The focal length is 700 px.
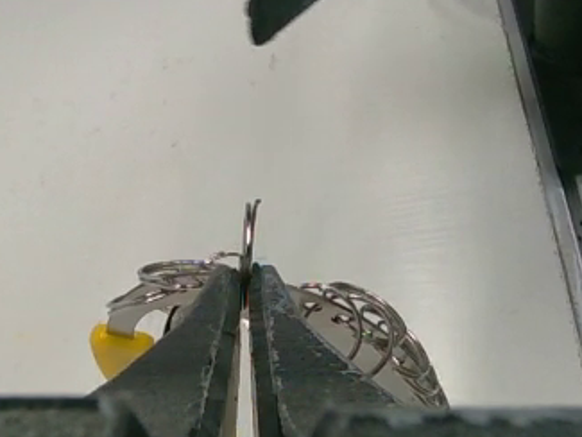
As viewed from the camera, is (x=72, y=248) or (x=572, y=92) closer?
(x=572, y=92)

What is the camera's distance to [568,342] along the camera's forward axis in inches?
14.14

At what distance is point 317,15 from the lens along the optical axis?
1.803 feet

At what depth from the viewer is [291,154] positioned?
47.5 cm

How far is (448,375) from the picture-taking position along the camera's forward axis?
364 mm

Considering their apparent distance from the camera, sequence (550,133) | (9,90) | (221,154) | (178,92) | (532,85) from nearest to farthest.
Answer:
(550,133)
(532,85)
(221,154)
(178,92)
(9,90)

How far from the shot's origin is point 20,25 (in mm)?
654

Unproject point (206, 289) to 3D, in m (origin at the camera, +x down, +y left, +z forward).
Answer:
(0.013, 0.015, 0.126)

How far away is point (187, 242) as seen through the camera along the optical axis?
1.491 feet

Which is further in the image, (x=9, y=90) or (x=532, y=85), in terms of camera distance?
(x=9, y=90)

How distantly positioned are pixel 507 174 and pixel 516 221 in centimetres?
3.3

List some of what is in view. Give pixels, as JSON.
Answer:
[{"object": "keyring", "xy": [366, 316]}]

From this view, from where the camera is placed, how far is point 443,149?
44.6 cm

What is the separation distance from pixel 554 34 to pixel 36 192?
0.372 m

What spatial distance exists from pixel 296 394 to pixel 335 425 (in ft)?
0.153

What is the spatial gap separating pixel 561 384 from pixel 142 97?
1.192ft

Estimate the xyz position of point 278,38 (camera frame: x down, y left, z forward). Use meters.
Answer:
(-0.141, 0.010, 0.546)

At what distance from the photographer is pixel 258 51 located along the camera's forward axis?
1.783ft
